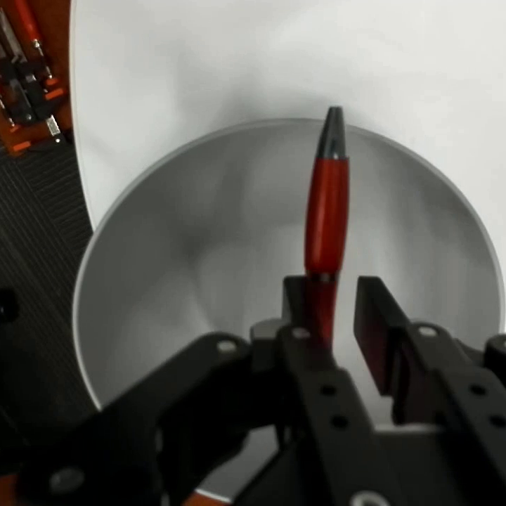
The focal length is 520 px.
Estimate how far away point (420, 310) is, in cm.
24.6
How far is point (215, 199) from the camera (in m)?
0.24
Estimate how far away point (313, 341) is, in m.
0.12
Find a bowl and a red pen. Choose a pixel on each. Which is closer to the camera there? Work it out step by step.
Bowl: at (159, 272), depth ≈ 24.2 cm
Red pen: at (326, 211), depth ≈ 16.7 cm
Comparison: 16.7 < 24.2
Answer: red pen
